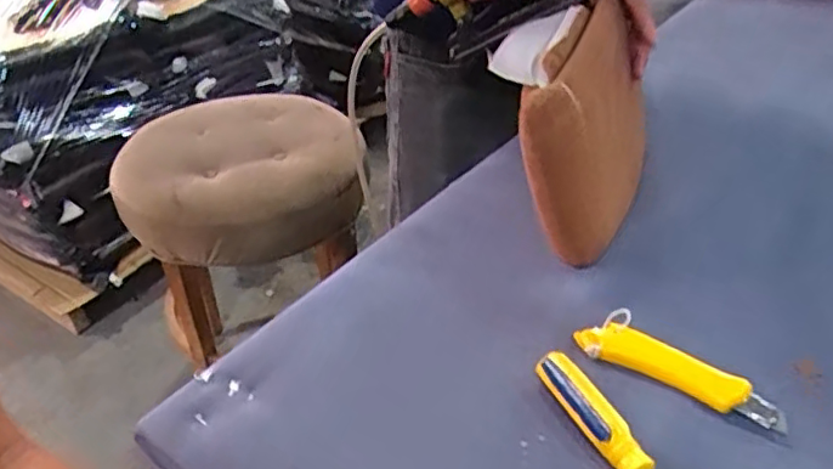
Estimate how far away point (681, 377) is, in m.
0.55
